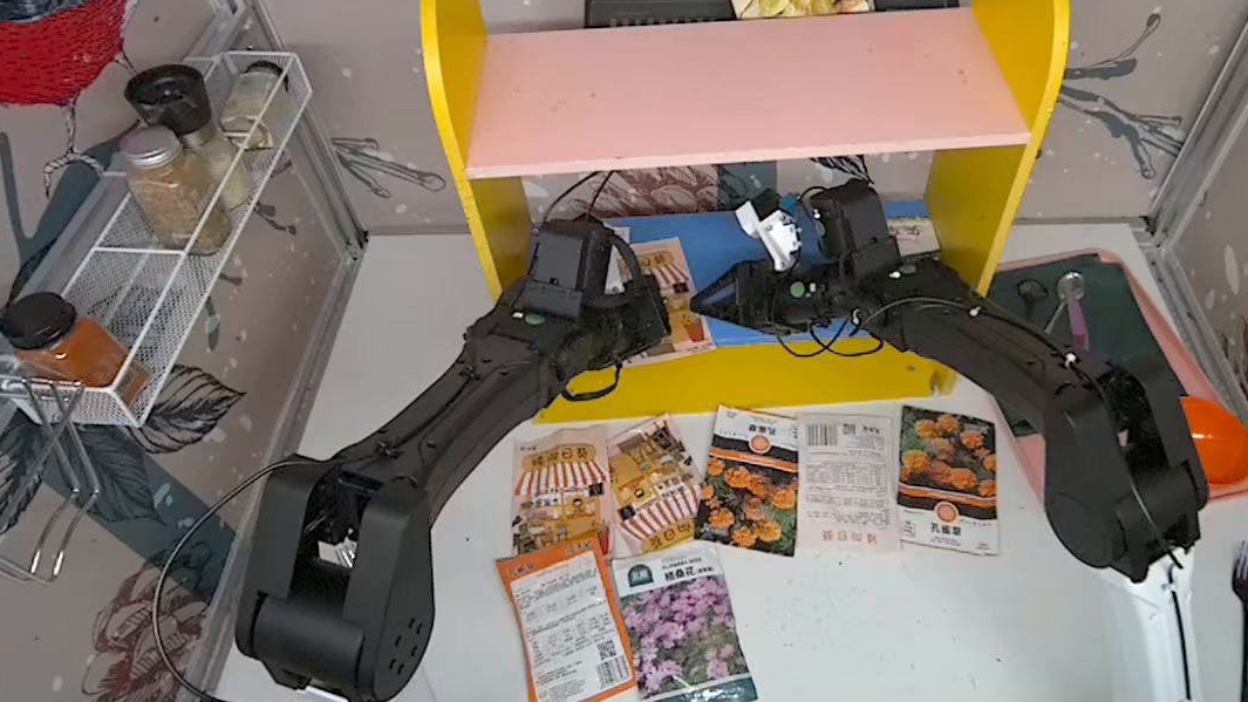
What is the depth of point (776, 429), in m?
1.013
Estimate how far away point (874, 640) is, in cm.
86.6
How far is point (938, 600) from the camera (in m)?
0.893
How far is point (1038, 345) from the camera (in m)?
0.635
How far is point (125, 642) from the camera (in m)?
0.811
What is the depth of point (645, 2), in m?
0.928
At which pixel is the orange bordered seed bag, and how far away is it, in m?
(574, 649), 0.852 m
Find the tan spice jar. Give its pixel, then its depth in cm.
(176, 198), 73.1 cm
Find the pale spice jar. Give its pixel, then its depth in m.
(252, 103), 0.872 m
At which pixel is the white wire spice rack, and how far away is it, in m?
(97, 341), 0.642 m
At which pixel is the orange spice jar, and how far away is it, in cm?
(45, 333), 59.5 cm
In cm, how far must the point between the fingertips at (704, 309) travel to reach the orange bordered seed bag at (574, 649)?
37.1
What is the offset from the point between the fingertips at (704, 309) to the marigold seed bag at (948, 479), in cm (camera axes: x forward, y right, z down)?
4.5, 27.8, 19.5
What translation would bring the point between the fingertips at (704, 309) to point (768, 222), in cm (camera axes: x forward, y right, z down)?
-3.7, 6.7, -9.3
